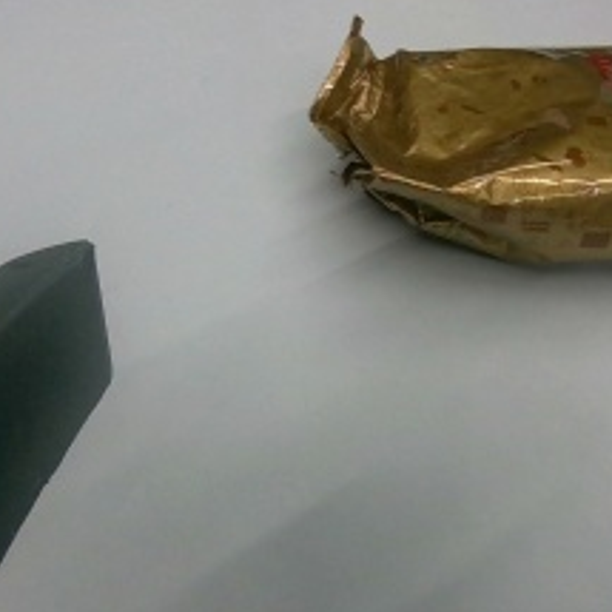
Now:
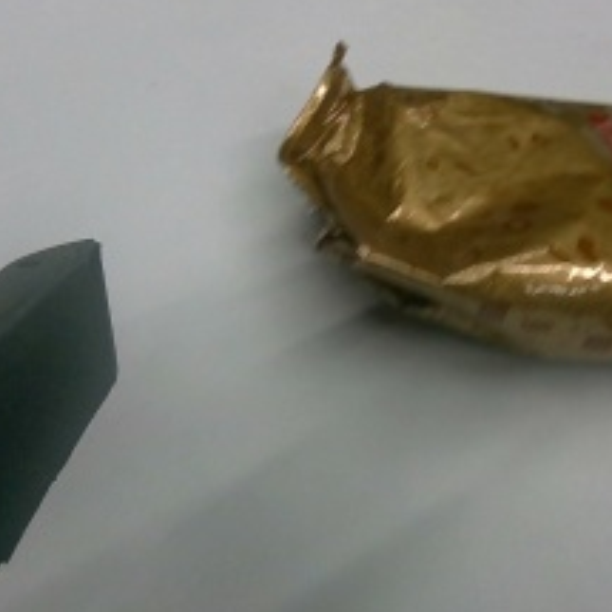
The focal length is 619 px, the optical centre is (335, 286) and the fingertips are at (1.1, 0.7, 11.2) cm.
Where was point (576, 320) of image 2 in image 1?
[570, 217]
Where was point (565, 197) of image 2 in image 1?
[558, 120]
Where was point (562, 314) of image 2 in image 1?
[556, 213]
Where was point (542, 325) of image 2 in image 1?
[540, 225]
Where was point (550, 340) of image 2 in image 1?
[551, 239]
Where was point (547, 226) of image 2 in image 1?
[540, 142]
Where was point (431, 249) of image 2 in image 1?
[440, 171]
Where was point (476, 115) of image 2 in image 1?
[482, 66]
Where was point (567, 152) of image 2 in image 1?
[564, 86]
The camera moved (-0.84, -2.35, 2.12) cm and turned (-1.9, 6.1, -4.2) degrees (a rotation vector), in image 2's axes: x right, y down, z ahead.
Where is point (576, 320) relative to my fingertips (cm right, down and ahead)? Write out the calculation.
In image 1: (570, 217)
Lens distortion: small
Without the rotation = (570, 217) rotated by (1.9, -6.1, 4.2) degrees = (503, 213)
Parallax in y = 213 - 320 = -107 px
Pixels from centre = 213 - 286 = -73 px
Depth = (focal length · move down - pixels from centre · move ahead) / parallax = (619 · (-2.35) - (-73) · 2.12) / (-107) = (-1454.65 - (-154.76)) / (-107) = -1299.89 / (-107) = 12.1 cm
Right of the camera = (x - centre x) · depth / focal length = (576 - 335) · 12.1 / 619 = 4.7 cm
Down from the camera = (y - centre y) · depth / focal length = (320 - 286) · 12.1 / 619 = 0.7 cm
Offset = (right, down, depth) - fingertips = (4.7, 0.7, 12.1) - (1.1, 0.7, 11.2) = (3.6, 0.0, 0.9) cm
Is that point where the fingertips would close? maybe
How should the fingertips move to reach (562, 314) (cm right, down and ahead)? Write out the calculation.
In image 1: (556, 213)
Lens distortion: small
Without the rotation = (556, 213) rotated by (1.9, -6.1, 4.2) degrees = (490, 208)
Parallax in y = 208 - 314 = -106 px
Pixels from centre = 208 - 286 = -78 px
Depth = (focal length · move down - pixels from centre · move ahead) / parallax = (619 · (-2.35) - (-78) · 2.12) / (-106) = (-1454.65 - (-165.36)) / (-106) = -1289.29 / (-106) = 12.2 cm
Right of the camera = (x - centre x) · depth / focal length = (562 - 335) · 12.2 / 619 = 4.5 cm
Down from the camera = (y - centre y) · depth / focal length = (314 - 286) · 12.2 / 619 = 0.6 cm
Offset = (right, down, depth) - fingertips = (4.5, 0.6, 12.2) - (1.1, 0.7, 11.2) = (3.4, -0.1, 1.0) cm
Is that point where the fingertips would close? maybe
